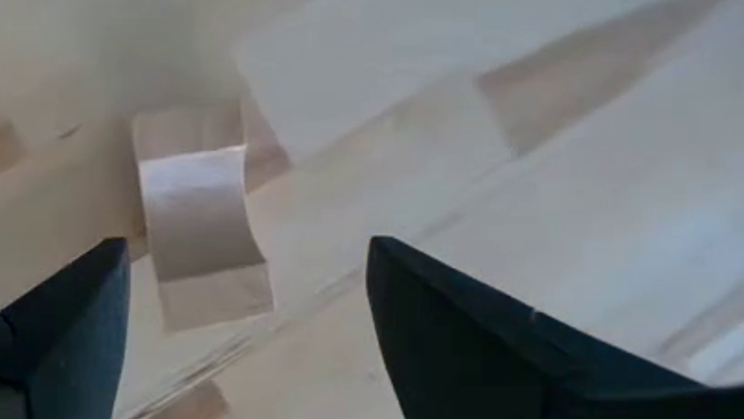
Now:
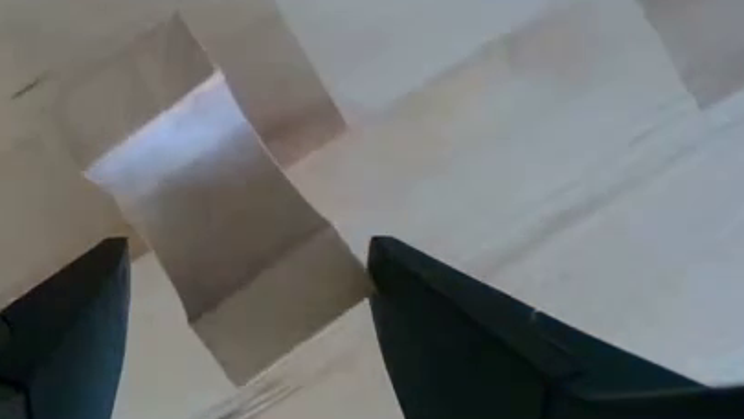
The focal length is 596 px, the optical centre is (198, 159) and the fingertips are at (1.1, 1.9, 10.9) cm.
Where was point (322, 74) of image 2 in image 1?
[276, 129]
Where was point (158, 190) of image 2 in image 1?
[168, 204]
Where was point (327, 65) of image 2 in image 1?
[280, 122]
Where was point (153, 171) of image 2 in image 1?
[172, 190]
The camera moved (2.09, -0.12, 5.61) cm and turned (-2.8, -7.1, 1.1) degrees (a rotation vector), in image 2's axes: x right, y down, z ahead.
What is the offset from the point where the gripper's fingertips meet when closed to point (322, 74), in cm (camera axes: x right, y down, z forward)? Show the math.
In image 1: (276, 129)
Lens distortion: small
With the camera's turn undone = (276, 129) rotated by (2.8, 7.1, -1.1) degrees = (352, 96)
Parallax in x = 352 - 322 = 30 px
Pixels from centre = 352 - 198 = 154 px
Depth = (focal length * move right - pixels from centre * move ahead) / parallax = (596 * 2.09 - 154 * 5.61) / 30 = (1245.64 - 863.94) / 30 = 381.7 / 30 = 12.7 cm
Right of the camera = (x - centre x) * depth / focal length = (322 - 198) * 12.7 / 596 = 2.6 cm
Down from the camera = (y - centre y) * depth / focal length = (74 - 159) * 12.7 / 596 = -1.8 cm
Offset = (right, down, depth) - fingertips = (2.6, -1.8, 12.7) - (1.1, 1.9, 10.9) = (1.5, -3.7, 1.8) cm
Between the fingers? no
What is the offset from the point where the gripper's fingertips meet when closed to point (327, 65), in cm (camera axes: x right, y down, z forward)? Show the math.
In image 1: (280, 122)
Lens distortion: small
With the camera's turn undone = (280, 122) rotated by (2.8, 7.1, -1.1) degrees = (356, 89)
Parallax in x = 356 - 327 = 29 px
Pixels from centre = 356 - 198 = 158 px
Depth = (focal length * move right - pixels from centre * move ahead) / parallax = (596 * 2.09 - 158 * 5.61) / 29 = (1245.64 - 886.38) / 29 = 359.26 / 29 = 12.4 cm
Right of the camera = (x - centre x) * depth / focal length = (327 - 198) * 12.4 / 596 = 2.7 cm
Down from the camera = (y - centre y) * depth / focal length = (65 - 159) * 12.4 / 596 = -2.0 cm
Offset = (right, down, depth) - fingertips = (2.7, -2.0, 12.4) - (1.1, 1.9, 10.9) = (1.6, -3.9, 1.5) cm
Between the fingers? no
